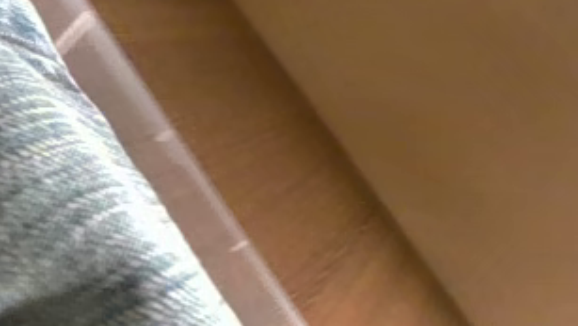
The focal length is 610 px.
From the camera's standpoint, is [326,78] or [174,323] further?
[326,78]

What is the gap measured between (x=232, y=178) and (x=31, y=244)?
1.522ft

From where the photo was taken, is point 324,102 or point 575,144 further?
point 324,102

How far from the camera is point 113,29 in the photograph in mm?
523

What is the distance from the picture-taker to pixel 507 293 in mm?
739

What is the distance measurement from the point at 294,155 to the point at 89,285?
1.937 feet

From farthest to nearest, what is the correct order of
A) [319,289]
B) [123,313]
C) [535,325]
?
[535,325]
[319,289]
[123,313]

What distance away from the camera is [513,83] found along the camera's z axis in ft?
2.283

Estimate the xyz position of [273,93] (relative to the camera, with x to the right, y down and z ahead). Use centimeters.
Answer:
(-1.9, -7.9, 71.1)

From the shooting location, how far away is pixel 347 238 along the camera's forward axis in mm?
638

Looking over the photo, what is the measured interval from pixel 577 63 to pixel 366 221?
0.270 m

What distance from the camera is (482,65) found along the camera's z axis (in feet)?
2.313

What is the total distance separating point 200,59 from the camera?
61.8cm

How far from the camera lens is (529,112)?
69.4 centimetres

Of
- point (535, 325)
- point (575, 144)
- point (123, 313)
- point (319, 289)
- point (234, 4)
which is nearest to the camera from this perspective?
point (123, 313)

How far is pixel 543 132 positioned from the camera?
2.273 ft

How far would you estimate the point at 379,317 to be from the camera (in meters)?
0.589

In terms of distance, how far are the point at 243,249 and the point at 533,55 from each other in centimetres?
55.0

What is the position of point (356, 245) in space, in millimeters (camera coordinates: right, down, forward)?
(69, 87, 642)

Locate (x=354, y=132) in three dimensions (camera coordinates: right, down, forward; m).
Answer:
(0.079, -0.036, 0.775)

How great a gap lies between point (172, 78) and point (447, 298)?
1.419ft

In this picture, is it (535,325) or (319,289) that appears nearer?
(319,289)

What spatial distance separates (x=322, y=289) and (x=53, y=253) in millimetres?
486
